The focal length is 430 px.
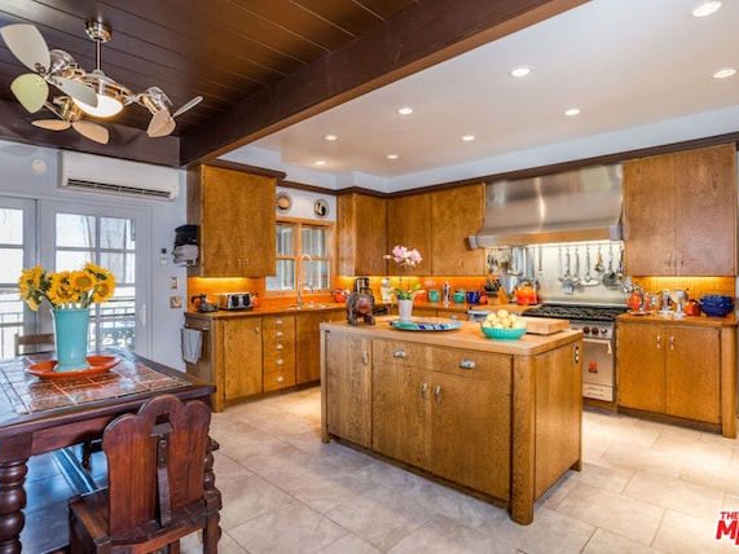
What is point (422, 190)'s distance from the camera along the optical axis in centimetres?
590

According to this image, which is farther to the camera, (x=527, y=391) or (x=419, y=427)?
(x=419, y=427)

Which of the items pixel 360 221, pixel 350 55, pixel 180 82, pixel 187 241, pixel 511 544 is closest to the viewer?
pixel 511 544

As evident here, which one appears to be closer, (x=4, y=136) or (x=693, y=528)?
(x=693, y=528)

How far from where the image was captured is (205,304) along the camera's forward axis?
456cm

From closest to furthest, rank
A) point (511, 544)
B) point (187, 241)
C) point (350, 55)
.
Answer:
point (511, 544), point (350, 55), point (187, 241)

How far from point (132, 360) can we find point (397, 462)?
186 centimetres

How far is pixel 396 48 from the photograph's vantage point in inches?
89.8

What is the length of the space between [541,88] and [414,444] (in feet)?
9.15

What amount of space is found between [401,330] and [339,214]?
3.47 metres

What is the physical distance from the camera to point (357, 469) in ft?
9.73

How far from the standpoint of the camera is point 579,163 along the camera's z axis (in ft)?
14.9

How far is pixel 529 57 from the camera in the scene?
2.83 metres

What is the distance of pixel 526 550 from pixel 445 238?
4053 mm

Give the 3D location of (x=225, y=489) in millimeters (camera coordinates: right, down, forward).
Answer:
(-907, 1342, 2684)

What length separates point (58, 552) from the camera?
1672 mm

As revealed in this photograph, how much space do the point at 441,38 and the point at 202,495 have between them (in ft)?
7.57

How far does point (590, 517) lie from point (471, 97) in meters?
3.01

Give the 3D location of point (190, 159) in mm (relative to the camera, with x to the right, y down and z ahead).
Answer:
(-1781, -1167, 4236)

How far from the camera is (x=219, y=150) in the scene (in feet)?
12.6

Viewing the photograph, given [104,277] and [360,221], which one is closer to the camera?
[104,277]

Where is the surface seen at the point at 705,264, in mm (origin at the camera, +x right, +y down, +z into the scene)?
(2982, -109, 3848)

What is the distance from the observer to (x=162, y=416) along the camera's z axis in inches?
66.4
